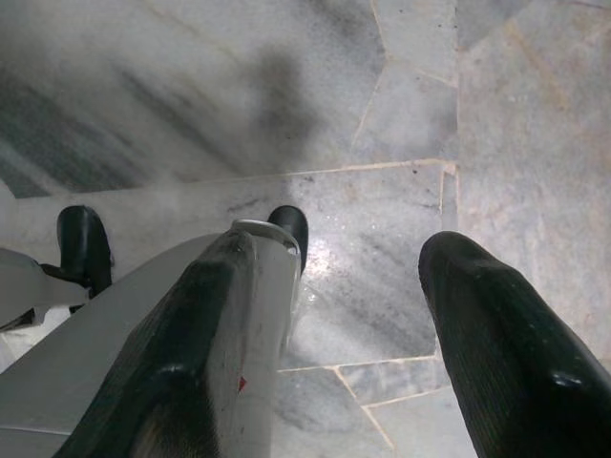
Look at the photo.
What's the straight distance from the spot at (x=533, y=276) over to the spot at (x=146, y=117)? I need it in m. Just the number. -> 0.678
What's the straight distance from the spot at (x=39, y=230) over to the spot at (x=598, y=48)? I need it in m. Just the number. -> 0.932
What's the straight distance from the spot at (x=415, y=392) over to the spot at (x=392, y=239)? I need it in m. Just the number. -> 0.267
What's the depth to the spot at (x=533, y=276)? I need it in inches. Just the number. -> 25.2
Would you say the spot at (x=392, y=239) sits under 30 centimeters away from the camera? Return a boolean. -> false
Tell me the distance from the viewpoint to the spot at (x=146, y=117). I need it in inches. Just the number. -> 23.9
